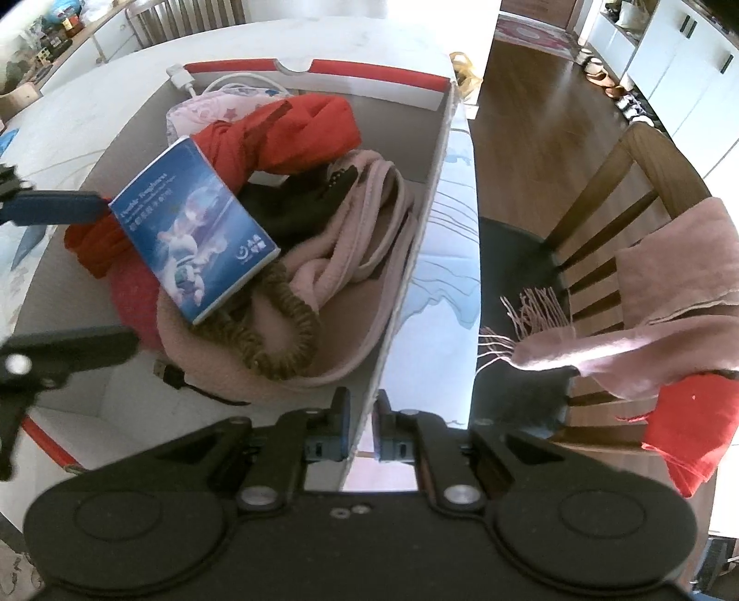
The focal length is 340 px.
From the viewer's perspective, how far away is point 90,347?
0.084m

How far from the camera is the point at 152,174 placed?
12.3 centimetres

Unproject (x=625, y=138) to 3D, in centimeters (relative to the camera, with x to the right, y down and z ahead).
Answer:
(36.8, -24.5, 33.0)

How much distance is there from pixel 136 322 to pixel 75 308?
0.183 ft

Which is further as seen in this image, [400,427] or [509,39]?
[509,39]

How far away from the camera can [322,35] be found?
36.0 centimetres

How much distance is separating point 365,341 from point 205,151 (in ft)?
0.408

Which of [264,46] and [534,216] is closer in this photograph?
[264,46]

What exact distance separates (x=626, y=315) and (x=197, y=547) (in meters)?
0.515

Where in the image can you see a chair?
[624, 185]

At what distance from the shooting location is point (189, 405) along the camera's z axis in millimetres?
215

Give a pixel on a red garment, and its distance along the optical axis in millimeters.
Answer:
[296,130], 145 millimeters

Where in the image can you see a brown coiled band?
(287, 342)

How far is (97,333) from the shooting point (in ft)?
0.281

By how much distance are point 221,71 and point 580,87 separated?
7.362 feet

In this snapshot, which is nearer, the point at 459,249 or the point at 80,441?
the point at 80,441

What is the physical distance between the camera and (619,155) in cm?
35.7

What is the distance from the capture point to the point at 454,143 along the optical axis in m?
0.282

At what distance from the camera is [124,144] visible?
171 millimetres

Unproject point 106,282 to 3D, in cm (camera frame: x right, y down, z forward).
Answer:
(-17.9, -2.2, 19.0)
